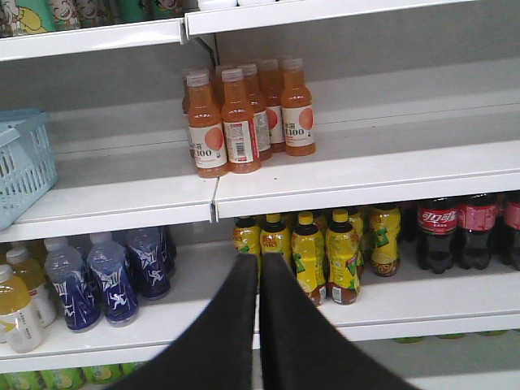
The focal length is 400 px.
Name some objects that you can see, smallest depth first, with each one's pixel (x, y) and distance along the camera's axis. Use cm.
1. green can: [23, 17], 61.0 cm
2. light blue plastic basket: [28, 171], 74.6 cm
3. orange juice bottle: [237, 111], 75.7 cm
4. orange juice bottle: [205, 132], 75.8 cm
5. yellow bottle: [307, 240], 80.0 cm
6. orange juice bottle: [258, 101], 80.9 cm
7. orange juice bottle: [297, 114], 81.8 cm
8. yellow bottle: [275, 236], 82.7 cm
9. yellow bottle: [23, 266], 83.1 cm
10. cola bottle: [477, 213], 84.2 cm
11. orange juice bottle: [270, 85], 84.6 cm
12. cola bottle: [436, 218], 85.1 cm
13. cola bottle: [510, 250], 87.8 cm
14. green can: [108, 374], 103.0 cm

